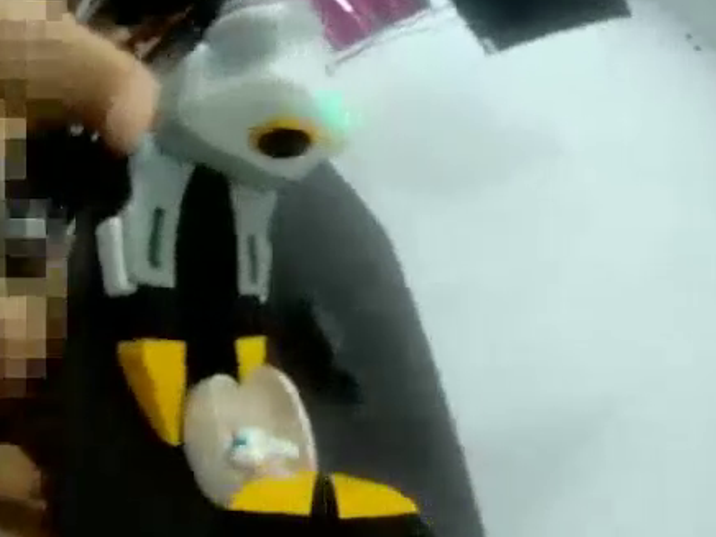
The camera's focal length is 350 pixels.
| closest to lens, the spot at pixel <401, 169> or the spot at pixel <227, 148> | the spot at pixel <227, 148> |
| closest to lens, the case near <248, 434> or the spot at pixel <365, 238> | the case near <248, 434> |
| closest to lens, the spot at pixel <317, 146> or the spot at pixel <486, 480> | the spot at pixel <317, 146> |
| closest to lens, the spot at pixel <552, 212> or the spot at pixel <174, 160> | the spot at pixel <174, 160> |
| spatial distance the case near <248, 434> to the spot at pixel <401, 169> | 98.0cm |
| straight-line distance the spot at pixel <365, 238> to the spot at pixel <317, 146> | 52.4cm |
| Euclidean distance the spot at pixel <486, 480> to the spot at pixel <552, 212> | 62.7cm |
